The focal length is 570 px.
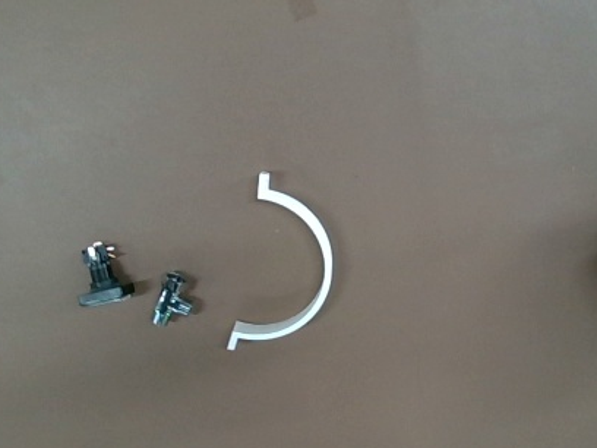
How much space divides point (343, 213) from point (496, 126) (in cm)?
17.5

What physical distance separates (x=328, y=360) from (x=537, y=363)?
0.231 m

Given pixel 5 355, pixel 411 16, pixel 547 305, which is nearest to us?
pixel 411 16

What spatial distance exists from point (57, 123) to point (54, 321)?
21.9 cm

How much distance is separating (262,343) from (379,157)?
23.9 cm

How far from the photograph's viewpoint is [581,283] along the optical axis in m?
0.589

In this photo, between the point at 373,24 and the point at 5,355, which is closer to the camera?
the point at 373,24

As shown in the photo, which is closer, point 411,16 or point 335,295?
point 411,16

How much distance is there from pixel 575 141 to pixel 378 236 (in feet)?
0.711

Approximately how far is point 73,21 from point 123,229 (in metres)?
0.211

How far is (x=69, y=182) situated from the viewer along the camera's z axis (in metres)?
0.607

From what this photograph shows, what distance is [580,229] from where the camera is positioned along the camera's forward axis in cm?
57.8

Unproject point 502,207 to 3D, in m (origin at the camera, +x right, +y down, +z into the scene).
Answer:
(0.210, -0.017, 0.579)

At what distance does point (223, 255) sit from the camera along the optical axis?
24.03 inches

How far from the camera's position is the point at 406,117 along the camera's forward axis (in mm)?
569

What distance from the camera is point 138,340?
0.638 metres

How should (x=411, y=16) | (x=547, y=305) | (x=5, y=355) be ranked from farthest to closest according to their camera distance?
(x=5, y=355)
(x=547, y=305)
(x=411, y=16)

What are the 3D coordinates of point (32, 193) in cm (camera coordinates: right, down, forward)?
(-28.3, -3.1, 61.2)

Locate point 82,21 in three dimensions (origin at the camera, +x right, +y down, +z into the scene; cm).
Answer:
(-21.1, -19.8, 57.3)

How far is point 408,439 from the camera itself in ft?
2.095

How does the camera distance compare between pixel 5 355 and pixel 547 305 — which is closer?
pixel 547 305

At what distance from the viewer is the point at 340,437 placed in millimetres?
644

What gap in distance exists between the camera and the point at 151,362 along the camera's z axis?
0.642 metres
